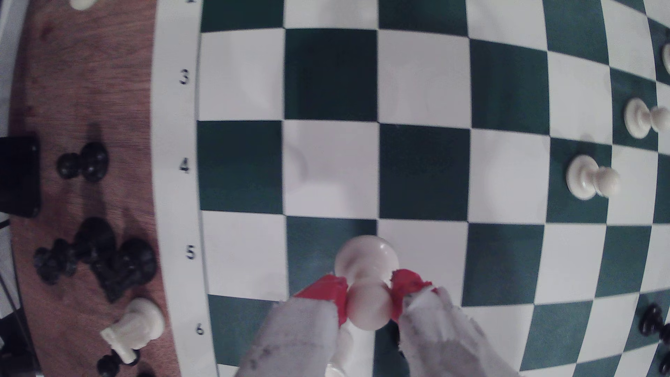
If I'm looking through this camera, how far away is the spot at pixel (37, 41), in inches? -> 6.3
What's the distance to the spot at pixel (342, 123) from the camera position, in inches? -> 6.6
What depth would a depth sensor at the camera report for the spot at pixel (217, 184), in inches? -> 6.8
